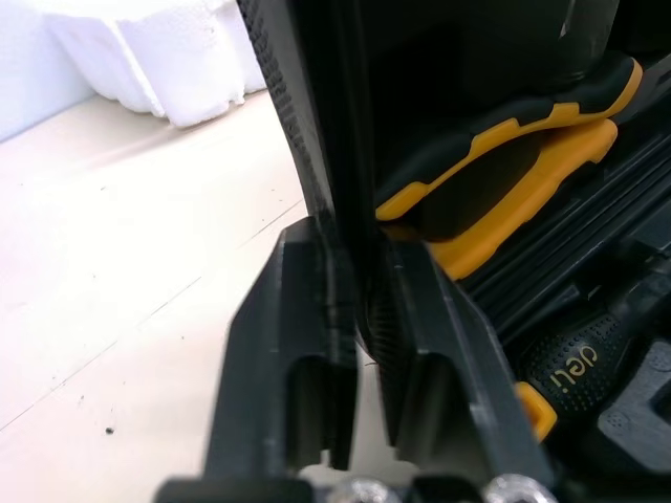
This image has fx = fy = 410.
(1) Where along the depth axis is the surface at (396, 186), counting from the camera in centimetres? Tell me briefly.
Solution: Somewhere near 8.0 centimetres.
(2) How far are the surface at (629, 62) and the surface at (419, 247) from each other in centimetres? Tell me briefly.
Solution: They're about 7.8 centimetres apart.
(3) Camera-to-surface at (473, 254) range in centimetres? Tell me briefly.
Solution: Maybe 9.8 centimetres.
(4) What depth would a depth sensor at the camera report for the surface at (629, 62) in centimetres? Tell me briefly.
Solution: It's roughly 10.1 centimetres from the lens.
(5) Is the surface at (93, 355) nearer to the camera than the surface at (574, 154), or the other way round? Tell me briefly.
Solution: Going with the surface at (574, 154).
(6) Depth reading at the surface at (419, 247) in centimetres? Tell me briefly.
Solution: Its depth is about 7.6 centimetres.
(7) Depth to the surface at (572, 83), please. [centimetres] Tell me briefly.
Solution: Looks like 9.4 centimetres.
